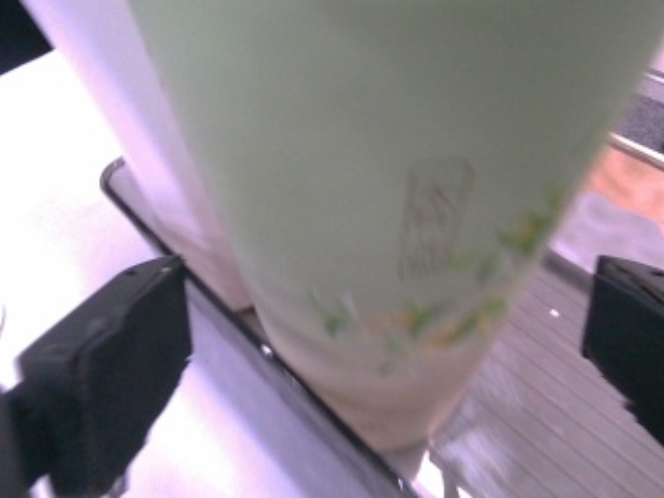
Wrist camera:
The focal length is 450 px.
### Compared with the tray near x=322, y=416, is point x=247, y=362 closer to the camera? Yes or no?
no

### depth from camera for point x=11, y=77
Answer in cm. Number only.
36.0

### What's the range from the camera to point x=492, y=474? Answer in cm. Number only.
17.5

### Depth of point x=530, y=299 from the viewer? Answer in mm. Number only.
217

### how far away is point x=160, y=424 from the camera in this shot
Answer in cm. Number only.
19.8

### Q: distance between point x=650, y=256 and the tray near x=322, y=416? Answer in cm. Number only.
16.2

